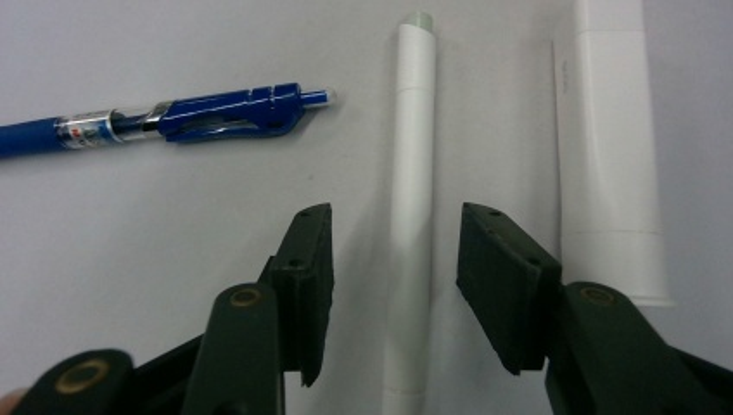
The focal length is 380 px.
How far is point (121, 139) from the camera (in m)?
0.135
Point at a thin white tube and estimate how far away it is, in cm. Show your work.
Location: (412, 173)
Opposite edges: (391, 213), (431, 214)
Span in pixels = sqrt((431 - 391)^2 + (214 - 213)^2) = 40 px
Physical span ≈ 1.3 cm
Distance = focal length * physical span / span in pixels = 380 * 1.3 / 40 = 12.3 cm
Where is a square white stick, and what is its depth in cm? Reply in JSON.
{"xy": [611, 156], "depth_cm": 10.3}
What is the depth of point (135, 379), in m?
0.056
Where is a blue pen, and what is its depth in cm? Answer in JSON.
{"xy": [175, 118], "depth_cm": 13.0}
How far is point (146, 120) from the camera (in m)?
0.132
